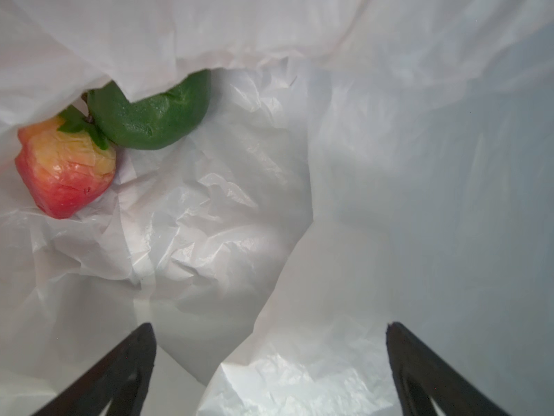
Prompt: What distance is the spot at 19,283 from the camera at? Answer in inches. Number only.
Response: 7.1

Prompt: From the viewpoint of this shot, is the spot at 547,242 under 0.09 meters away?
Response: no

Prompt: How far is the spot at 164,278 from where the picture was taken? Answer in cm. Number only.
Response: 18.5

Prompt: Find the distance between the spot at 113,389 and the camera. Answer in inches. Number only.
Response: 2.8

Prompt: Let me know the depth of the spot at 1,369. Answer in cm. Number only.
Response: 17.9

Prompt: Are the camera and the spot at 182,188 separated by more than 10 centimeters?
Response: yes

